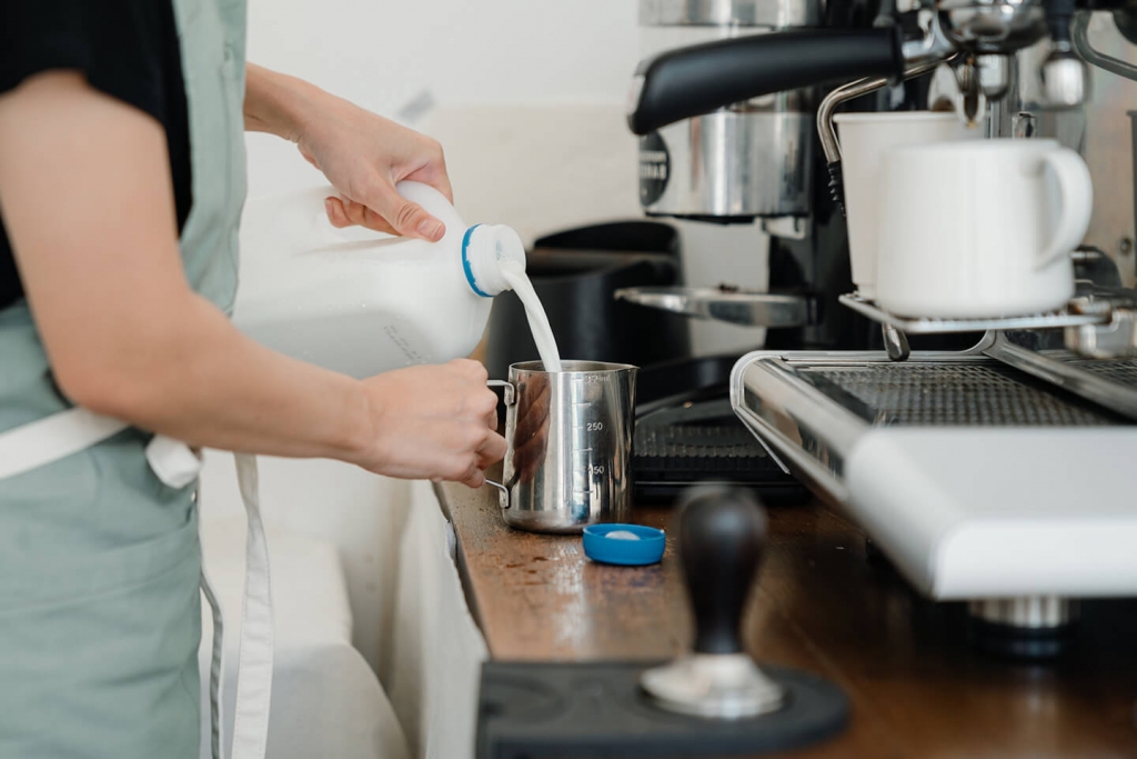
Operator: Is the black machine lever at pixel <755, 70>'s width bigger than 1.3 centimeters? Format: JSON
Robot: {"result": true}
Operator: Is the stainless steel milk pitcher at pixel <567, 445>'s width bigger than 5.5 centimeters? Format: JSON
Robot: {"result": true}
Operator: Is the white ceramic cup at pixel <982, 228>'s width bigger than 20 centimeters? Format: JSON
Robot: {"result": false}
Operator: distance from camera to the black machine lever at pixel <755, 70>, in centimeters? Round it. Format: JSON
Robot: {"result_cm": 92}
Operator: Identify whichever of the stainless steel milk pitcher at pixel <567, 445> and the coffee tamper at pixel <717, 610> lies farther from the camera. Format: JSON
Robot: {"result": "stainless steel milk pitcher"}
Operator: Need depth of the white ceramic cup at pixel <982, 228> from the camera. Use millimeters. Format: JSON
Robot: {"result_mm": 845}
